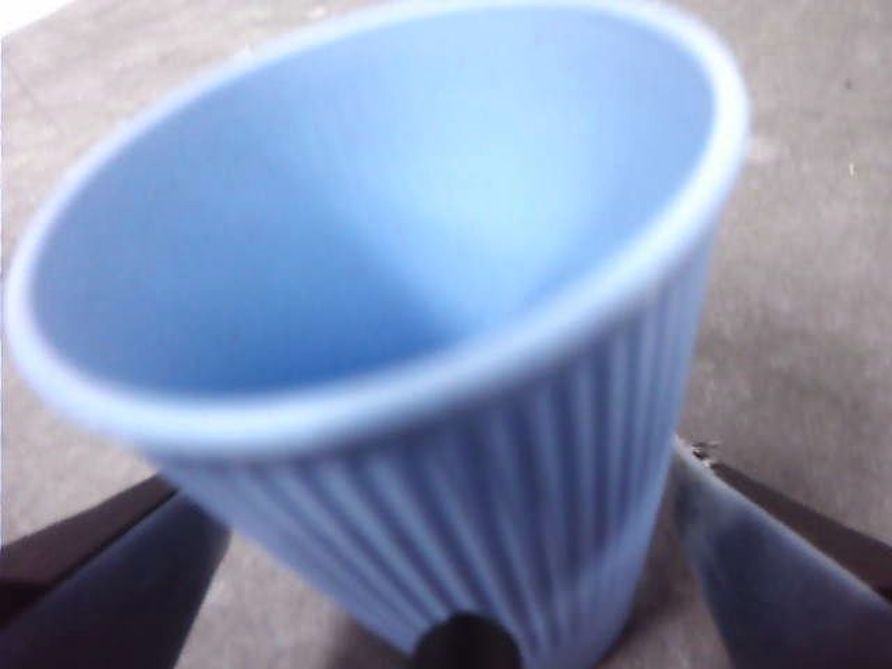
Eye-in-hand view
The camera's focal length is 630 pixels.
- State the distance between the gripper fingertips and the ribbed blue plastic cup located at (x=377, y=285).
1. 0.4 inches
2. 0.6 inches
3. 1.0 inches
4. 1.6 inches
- 4.
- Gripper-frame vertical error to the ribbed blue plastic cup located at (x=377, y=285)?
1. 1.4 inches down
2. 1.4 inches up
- 2.
